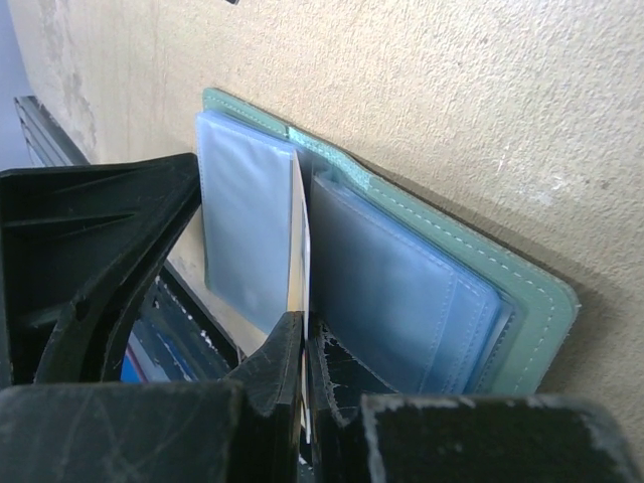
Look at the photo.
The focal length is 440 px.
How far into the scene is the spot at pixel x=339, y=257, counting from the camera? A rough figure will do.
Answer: 14 cm.
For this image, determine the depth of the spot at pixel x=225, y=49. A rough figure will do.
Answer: 17 cm.
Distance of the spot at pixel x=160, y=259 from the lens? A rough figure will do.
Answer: 20 cm.
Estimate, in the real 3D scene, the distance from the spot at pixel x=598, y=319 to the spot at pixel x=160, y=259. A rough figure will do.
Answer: 17 cm.
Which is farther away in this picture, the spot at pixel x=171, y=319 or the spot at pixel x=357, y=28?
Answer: The spot at pixel x=171, y=319.
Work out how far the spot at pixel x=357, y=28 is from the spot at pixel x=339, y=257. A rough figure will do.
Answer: 7 cm.
